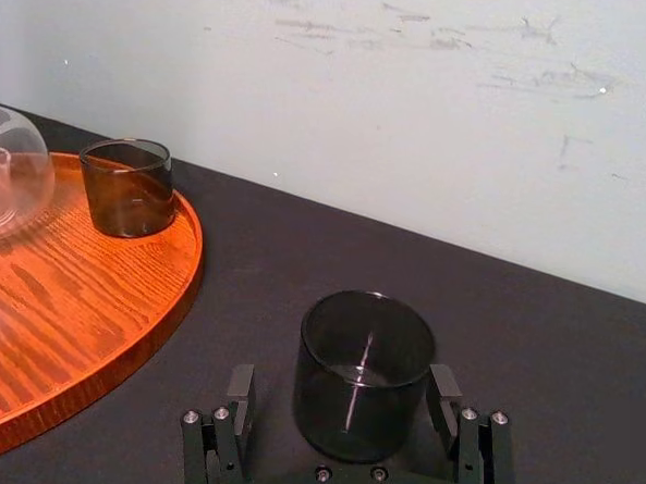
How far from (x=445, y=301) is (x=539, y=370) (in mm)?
81

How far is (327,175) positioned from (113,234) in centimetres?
20.7

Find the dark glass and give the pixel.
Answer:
(363, 362)

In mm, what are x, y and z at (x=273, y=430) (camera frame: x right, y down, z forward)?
(-25, 98, 220)

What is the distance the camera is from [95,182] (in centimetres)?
32.5

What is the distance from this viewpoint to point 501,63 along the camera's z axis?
13.24 inches

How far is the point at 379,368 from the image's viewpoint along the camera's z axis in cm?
24.7

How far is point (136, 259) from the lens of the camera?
32.5cm

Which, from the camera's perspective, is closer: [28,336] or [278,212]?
[28,336]

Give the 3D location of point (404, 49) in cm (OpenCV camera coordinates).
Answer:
(6.9, -16.2, 36.1)

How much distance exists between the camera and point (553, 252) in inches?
14.94

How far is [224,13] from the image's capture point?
0.412 metres

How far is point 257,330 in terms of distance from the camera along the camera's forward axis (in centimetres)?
28.1

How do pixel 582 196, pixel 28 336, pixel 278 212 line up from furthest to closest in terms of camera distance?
pixel 278 212
pixel 582 196
pixel 28 336

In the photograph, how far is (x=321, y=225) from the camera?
40.9cm

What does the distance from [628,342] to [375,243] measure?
20.9cm

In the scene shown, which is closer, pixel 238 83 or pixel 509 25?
pixel 509 25

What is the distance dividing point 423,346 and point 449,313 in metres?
0.112
